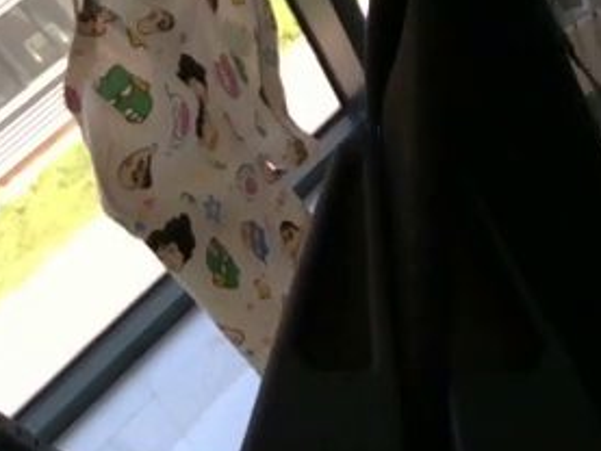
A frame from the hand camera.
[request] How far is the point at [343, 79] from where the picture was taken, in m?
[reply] 1.733 m
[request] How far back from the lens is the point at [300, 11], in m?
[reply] 1.576 m
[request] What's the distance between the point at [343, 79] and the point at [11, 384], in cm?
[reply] 101.9 cm
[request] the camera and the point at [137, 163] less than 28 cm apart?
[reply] no
